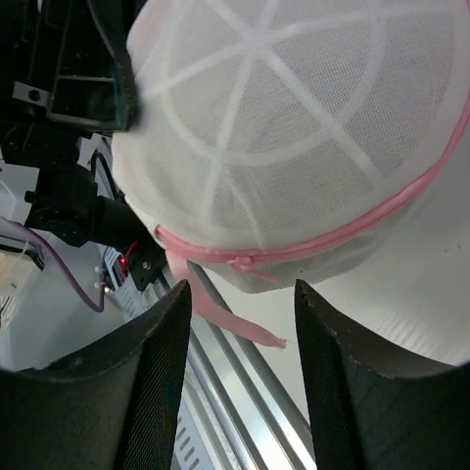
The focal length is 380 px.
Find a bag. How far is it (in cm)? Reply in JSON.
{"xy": [300, 117], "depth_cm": 13.6}
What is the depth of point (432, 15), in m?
0.130
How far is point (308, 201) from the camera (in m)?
0.142
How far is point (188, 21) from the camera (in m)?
0.156
